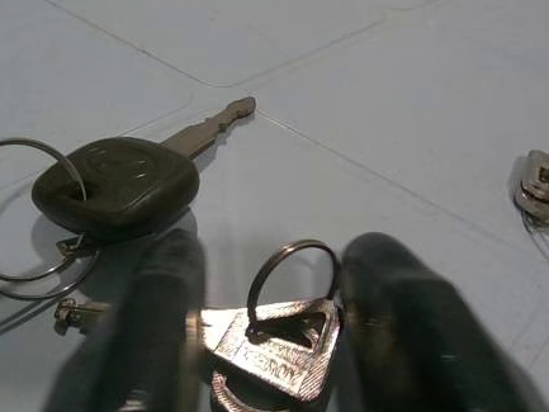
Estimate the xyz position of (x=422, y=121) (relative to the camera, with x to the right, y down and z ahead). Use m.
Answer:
(0.048, -0.028, 0.177)

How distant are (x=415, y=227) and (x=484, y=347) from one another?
0.231 ft

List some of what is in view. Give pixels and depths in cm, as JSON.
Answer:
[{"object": "black-headed key", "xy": [117, 186], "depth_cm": 10.5}, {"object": "silver key", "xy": [269, 351], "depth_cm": 9.7}]

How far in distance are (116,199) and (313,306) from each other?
0.046 metres

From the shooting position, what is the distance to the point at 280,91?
0.176 meters

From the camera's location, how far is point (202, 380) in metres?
0.098

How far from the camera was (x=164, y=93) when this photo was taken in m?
0.164

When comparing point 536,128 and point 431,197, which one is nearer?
point 431,197

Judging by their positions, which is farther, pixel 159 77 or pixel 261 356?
pixel 159 77

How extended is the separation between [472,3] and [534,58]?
0.054 metres

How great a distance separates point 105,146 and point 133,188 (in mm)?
16

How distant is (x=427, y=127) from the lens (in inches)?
6.84

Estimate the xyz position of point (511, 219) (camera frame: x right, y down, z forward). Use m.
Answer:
(0.064, 0.004, 0.147)

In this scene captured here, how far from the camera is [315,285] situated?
115 mm

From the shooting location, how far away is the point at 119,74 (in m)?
0.168

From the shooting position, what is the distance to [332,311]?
0.349 ft

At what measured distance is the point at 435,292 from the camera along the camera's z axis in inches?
3.14

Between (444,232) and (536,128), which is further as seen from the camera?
(536,128)
